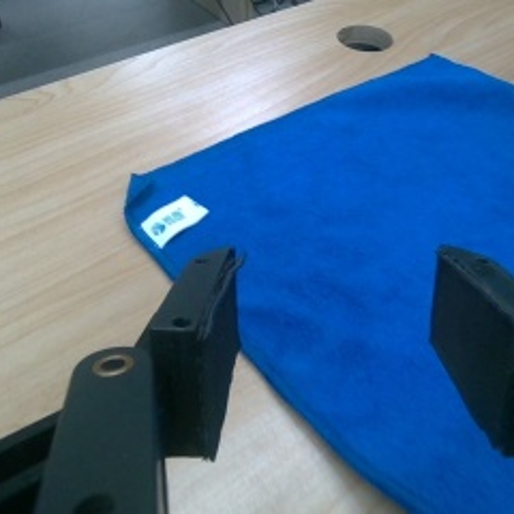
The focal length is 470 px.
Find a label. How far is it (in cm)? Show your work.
Location: (174, 221)
Opposite edges: (148, 236), (196, 203)
Span in the image = sqrt((196 - 148)**2 + (236 - 203)**2) = 58 px
Real span ~ 3.3 cm
Distance = focal length * real span / span in the image = 470 * 3.3 / 58 = 26.7 cm
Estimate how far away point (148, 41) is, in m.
1.54
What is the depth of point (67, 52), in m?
1.48
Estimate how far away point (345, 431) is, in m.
0.19
